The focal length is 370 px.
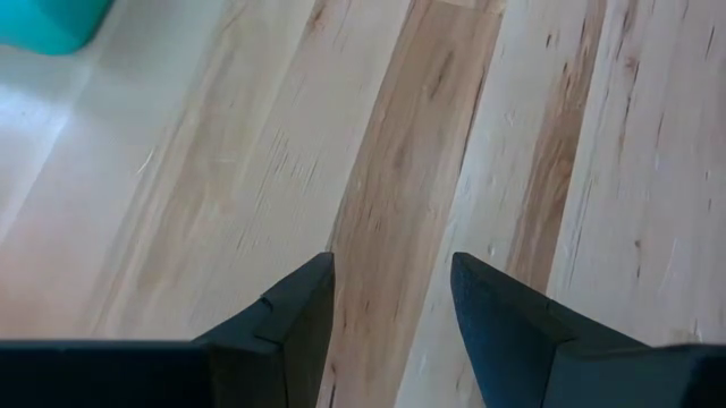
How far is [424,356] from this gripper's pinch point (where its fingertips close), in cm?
5.3

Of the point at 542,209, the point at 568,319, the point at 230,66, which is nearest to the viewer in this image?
the point at 568,319

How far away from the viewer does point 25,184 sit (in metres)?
0.17

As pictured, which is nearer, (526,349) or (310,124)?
(526,349)

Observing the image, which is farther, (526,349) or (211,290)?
(211,290)

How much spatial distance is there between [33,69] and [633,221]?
283 millimetres

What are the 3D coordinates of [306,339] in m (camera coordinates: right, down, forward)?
(-0.011, 0.025, 0.069)

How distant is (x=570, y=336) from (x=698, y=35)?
18.3 cm

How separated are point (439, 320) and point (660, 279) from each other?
0.293ft

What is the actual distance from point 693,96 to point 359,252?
0.16 meters

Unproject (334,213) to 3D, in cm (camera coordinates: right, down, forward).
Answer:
(-1.3, 0.3, 15.7)

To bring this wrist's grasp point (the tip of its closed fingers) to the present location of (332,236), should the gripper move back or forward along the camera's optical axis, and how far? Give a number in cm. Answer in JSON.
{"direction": "forward", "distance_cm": 4.5}

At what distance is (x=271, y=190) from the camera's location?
0.16 metres

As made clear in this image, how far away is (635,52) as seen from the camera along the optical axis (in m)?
0.16

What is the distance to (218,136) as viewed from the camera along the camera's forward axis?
0.17m

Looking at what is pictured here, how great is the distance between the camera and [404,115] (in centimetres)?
16.4

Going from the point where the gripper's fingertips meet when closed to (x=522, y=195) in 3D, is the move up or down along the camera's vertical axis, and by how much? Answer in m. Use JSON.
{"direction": "up", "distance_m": 0.024}

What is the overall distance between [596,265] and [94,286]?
20.9 centimetres

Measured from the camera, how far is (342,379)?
0.14 metres

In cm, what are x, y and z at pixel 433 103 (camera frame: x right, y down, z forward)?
(3.0, -4.7, 16.4)

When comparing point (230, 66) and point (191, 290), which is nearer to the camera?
point (191, 290)

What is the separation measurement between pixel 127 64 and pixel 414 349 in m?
0.19

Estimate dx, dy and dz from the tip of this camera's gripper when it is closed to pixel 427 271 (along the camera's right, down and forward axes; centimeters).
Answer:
(1.5, 0.7, 4.0)

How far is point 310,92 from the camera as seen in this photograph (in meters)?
0.17

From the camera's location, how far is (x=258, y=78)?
172mm

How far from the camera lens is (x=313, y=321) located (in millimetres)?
74

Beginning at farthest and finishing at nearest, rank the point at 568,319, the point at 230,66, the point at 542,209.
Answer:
1. the point at 230,66
2. the point at 542,209
3. the point at 568,319
